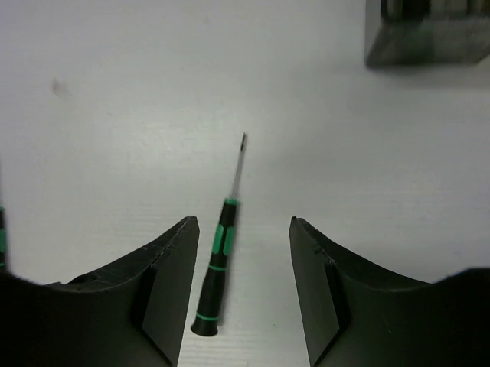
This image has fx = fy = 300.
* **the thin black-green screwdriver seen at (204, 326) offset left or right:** Left 1.0 in.
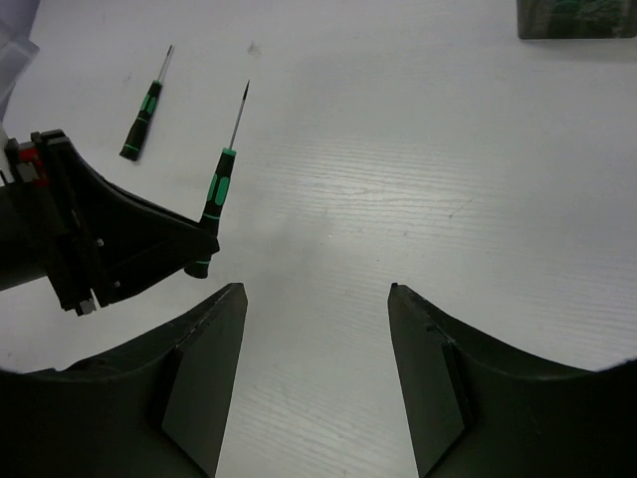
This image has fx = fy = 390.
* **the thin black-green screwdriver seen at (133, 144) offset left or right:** Left 8.2 in.
